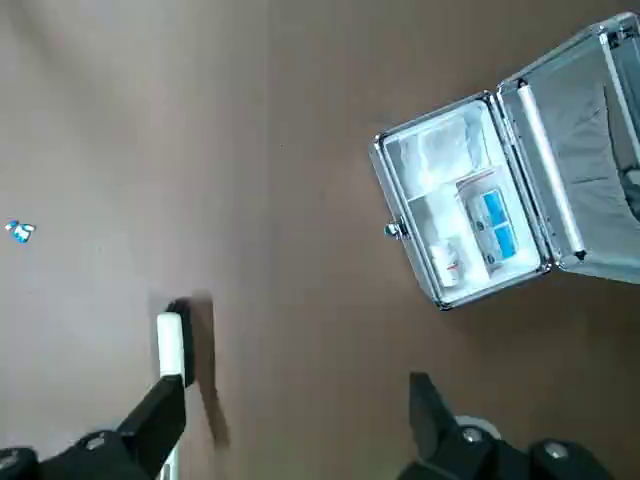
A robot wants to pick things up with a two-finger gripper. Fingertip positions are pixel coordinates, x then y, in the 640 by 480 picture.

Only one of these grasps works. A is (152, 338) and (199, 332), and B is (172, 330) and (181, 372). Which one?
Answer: A

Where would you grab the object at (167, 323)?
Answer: [[153, 334], [198, 337]]

